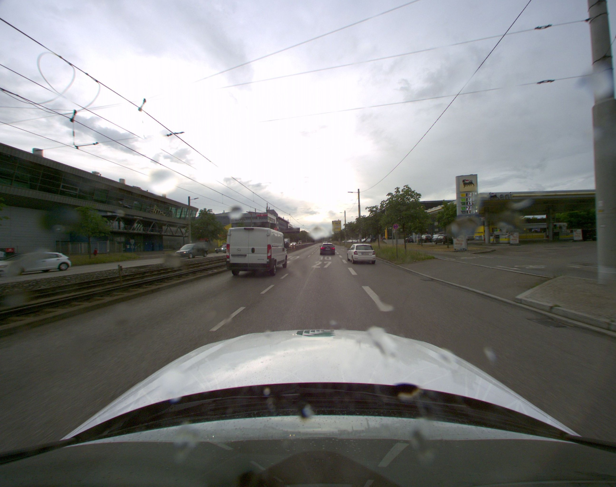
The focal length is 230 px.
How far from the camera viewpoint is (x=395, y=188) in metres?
19.1

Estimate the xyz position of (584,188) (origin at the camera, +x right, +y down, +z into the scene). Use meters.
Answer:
(30.96, -5.98, 26.24)

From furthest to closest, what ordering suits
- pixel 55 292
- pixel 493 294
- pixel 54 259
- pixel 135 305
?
pixel 54 259
pixel 55 292
pixel 493 294
pixel 135 305

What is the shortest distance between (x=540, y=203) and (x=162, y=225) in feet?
269

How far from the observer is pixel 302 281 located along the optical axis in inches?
372

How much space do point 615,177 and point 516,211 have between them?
43303 millimetres

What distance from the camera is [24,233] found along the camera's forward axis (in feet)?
122

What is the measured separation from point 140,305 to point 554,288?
10860 millimetres

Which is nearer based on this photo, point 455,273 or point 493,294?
point 493,294

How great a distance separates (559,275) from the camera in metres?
7.78

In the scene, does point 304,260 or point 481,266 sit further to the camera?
point 304,260

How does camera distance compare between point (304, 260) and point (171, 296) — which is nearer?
point (171, 296)

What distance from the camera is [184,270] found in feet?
49.6

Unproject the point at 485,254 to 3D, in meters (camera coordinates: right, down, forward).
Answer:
(13.57, 0.91, 18.05)

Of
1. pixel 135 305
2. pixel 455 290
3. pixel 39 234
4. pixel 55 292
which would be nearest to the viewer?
pixel 135 305

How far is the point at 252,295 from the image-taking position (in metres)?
6.78

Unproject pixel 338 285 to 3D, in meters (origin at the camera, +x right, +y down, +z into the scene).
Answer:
(0.95, 1.56, 8.43)

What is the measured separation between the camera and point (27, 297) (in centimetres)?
842

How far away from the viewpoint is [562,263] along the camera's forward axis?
11005 millimetres

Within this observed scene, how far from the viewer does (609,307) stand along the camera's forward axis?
4.63 metres

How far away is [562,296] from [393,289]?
13.0 ft

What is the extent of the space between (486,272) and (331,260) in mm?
11193

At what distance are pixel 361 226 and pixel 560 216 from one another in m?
50.4
